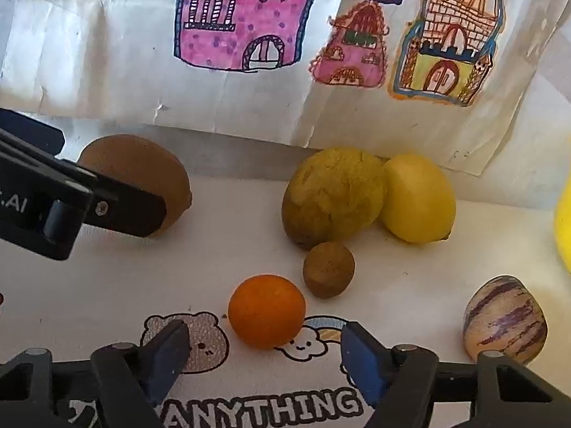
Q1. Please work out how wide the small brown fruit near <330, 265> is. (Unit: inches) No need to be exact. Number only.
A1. 1

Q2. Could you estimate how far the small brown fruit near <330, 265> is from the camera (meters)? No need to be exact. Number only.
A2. 0.19

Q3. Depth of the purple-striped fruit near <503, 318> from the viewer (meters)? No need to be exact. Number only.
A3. 0.17

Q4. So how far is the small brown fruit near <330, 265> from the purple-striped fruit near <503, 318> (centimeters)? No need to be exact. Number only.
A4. 9

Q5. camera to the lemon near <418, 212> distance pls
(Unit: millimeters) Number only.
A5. 231

